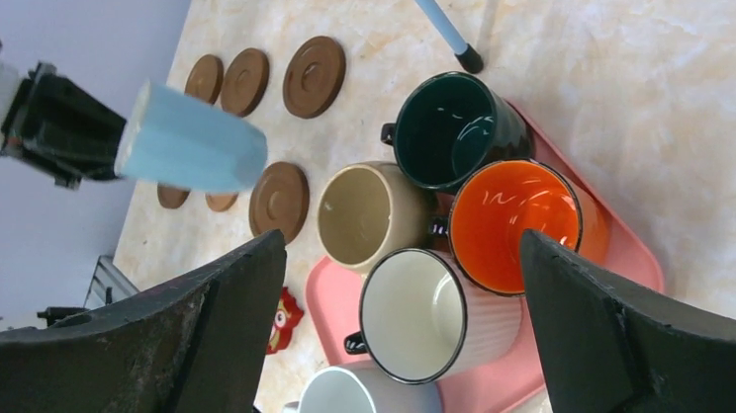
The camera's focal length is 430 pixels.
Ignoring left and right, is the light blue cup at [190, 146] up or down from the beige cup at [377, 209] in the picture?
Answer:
up
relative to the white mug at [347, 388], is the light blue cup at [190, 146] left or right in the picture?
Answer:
left
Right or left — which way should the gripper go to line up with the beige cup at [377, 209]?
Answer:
left
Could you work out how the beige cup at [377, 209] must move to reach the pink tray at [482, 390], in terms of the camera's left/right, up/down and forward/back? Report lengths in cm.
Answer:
8.8 right, then 14.4 down, then 3.7 back
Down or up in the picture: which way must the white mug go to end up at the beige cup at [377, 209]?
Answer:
up
